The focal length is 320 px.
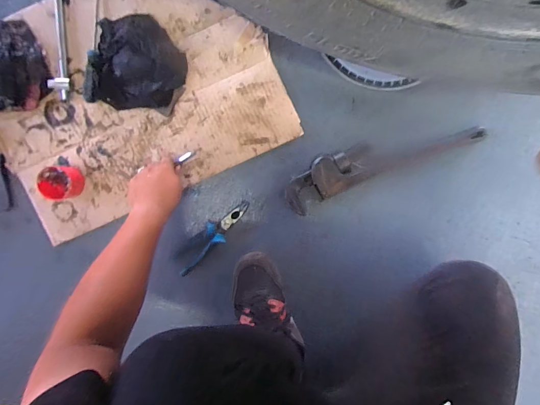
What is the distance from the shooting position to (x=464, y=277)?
538 millimetres

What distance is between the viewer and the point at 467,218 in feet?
2.25

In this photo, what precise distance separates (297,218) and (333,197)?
0.09 meters

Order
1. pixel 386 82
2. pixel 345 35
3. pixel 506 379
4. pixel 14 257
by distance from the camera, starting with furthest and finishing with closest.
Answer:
pixel 14 257 → pixel 386 82 → pixel 506 379 → pixel 345 35

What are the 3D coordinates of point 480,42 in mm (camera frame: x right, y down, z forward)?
(203, -154, 310)

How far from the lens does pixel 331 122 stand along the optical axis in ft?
2.24

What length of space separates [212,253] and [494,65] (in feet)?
1.86

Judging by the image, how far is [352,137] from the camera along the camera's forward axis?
0.68m

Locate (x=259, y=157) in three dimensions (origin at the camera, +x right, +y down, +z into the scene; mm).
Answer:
(-23, -96, 679)

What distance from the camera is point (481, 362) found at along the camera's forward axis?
1.661 ft

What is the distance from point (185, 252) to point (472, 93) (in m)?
0.69

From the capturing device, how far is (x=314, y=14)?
1.027ft

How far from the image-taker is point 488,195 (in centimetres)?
67.6

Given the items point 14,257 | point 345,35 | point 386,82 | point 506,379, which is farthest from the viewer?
point 14,257

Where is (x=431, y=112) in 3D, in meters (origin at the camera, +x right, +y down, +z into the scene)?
(0.341, -0.189, 0.678)

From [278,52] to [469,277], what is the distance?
0.55 m

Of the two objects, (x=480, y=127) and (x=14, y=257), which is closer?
(x=480, y=127)

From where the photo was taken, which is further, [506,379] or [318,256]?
[318,256]

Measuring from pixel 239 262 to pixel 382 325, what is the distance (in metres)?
0.31

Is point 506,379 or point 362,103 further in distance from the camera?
point 362,103

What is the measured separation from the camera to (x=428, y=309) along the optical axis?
0.57m

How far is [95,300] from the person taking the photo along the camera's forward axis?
434mm

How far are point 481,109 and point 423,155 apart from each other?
0.15m
